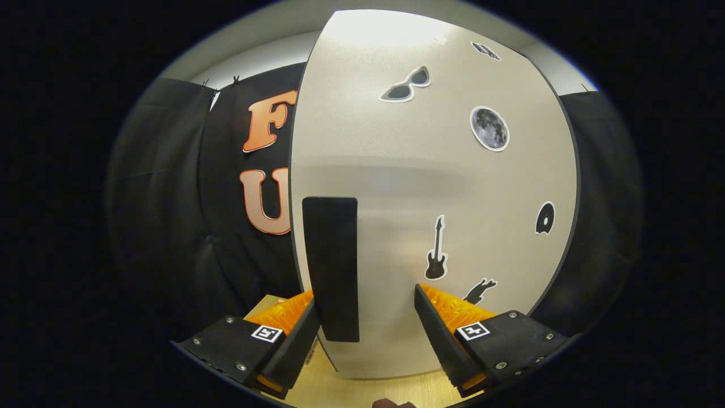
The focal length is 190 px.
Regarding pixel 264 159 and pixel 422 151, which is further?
pixel 264 159

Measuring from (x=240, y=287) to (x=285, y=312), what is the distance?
94.7cm

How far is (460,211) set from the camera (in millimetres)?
135

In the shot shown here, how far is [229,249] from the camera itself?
0.685 m

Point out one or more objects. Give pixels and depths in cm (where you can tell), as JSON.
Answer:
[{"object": "shoe cabinet door", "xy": [431, 186], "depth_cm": 13.0}, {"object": "black vertical handle", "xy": [332, 267]}, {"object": "guitar", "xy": [436, 249]}, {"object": "disc", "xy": [490, 128], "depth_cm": 12.3}]

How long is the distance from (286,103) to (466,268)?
851 mm

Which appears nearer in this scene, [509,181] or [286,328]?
[286,328]

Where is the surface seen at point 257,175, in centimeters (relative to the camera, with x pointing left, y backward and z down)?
(43.9, -63.1, -16.1)

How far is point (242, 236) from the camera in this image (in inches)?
26.74

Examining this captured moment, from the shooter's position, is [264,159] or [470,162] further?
[264,159]

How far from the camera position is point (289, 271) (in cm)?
68.1

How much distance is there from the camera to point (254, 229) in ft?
2.187

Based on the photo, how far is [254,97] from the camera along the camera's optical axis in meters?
0.606

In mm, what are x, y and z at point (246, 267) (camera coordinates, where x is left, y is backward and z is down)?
(572, -701, 301)

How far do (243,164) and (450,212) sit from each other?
0.807m

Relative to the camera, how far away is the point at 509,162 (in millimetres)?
130

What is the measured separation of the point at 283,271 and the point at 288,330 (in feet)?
2.338

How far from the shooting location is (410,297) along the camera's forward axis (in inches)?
5.74
